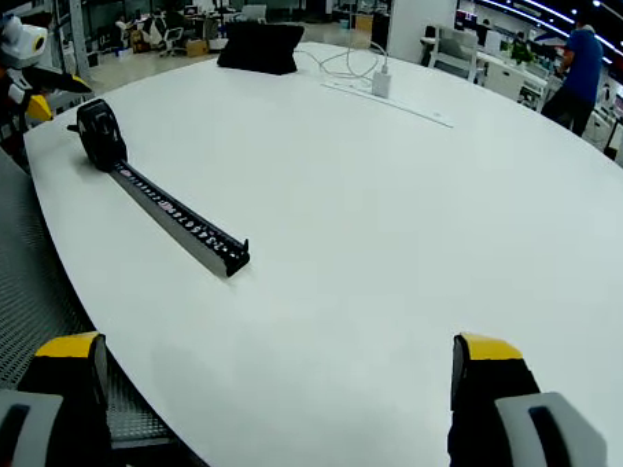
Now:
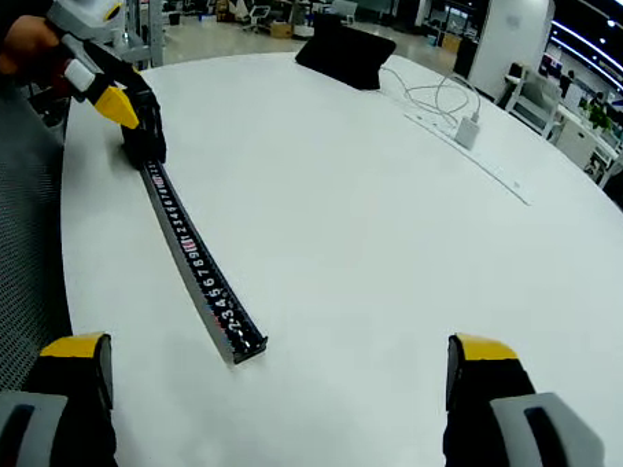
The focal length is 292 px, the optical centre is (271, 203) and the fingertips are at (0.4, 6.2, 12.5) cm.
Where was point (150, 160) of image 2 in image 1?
[115, 161]
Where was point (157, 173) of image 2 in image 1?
[123, 168]
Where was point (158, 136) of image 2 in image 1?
[118, 139]
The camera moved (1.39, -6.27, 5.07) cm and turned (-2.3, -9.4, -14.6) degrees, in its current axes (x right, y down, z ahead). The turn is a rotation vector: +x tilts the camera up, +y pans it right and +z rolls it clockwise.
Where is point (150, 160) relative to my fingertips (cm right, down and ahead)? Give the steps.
Match in image 1: (115, 161)
Lens distortion: too large to triangulate
Estimated depth ~ 31.1 cm
Right of the camera ~ -13.8 cm
Down from the camera ~ -4.9 cm
Offset = (right, down, depth) - fingertips = (-13.8, -4.9, 31.1) - (0.4, 6.2, 12.5) = (-14.2, -11.1, 18.6) cm
Between the fingers? no
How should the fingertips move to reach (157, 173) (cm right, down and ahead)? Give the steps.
Match in image 1: (123, 168)
Lens distortion: too large to triangulate
Estimated depth ~ 30.2 cm
Right of the camera ~ -12.5 cm
Down from the camera ~ -3.2 cm
Offset = (right, down, depth) - fingertips = (-12.5, -3.2, 30.2) - (0.4, 6.2, 12.5) = (-12.9, -9.4, 17.7) cm
Between the fingers? no
